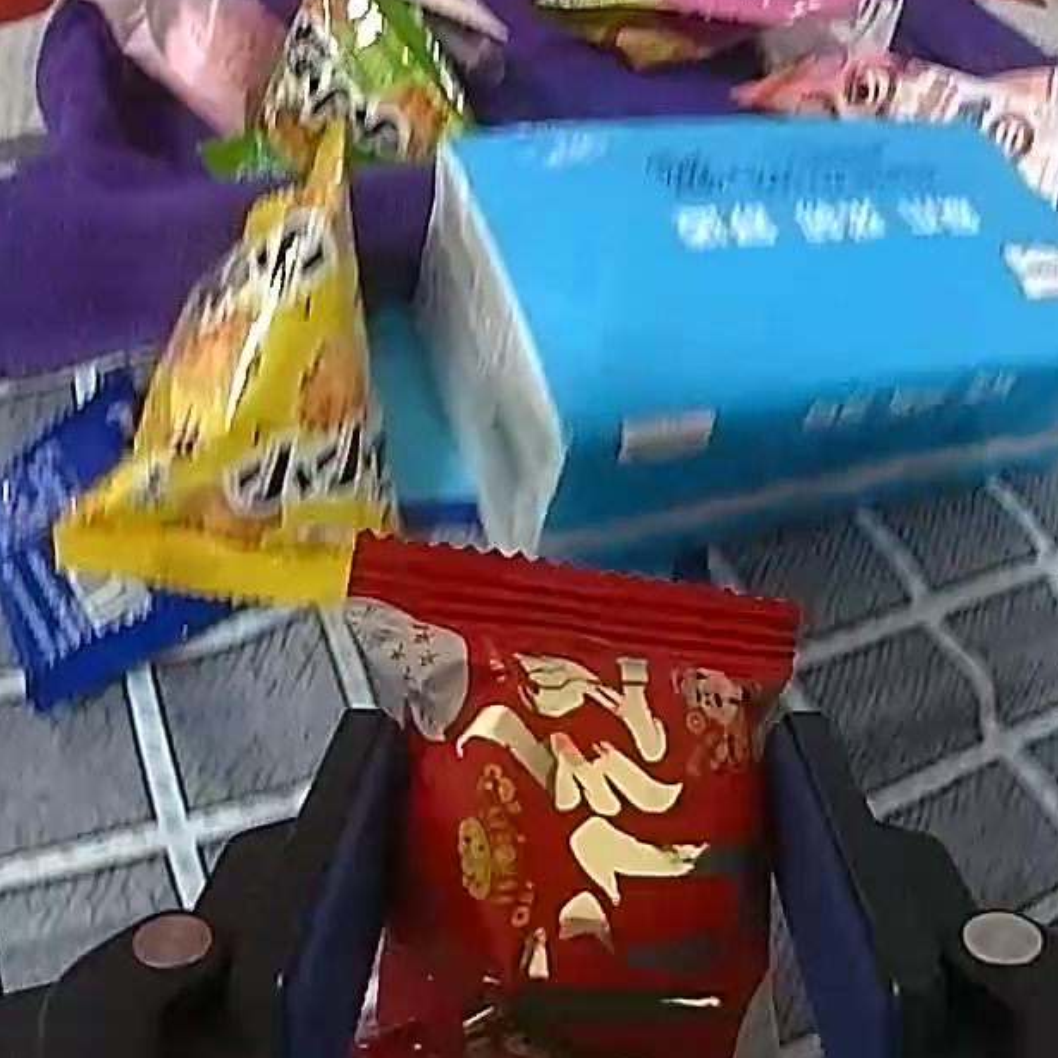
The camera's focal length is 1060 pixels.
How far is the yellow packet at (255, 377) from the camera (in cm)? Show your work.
True size: about 4.4 cm
Edges: (174, 331), (380, 449)
Size in pixels = sqrt((380 - 174)^2 + (449 - 331)^2) = 237 px
Depth = focal length * true size / size in pixels = 1060 * 4.4 / 237 = 19.7 cm
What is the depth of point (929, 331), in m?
0.211
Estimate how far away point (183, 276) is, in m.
0.228
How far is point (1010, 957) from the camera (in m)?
0.070
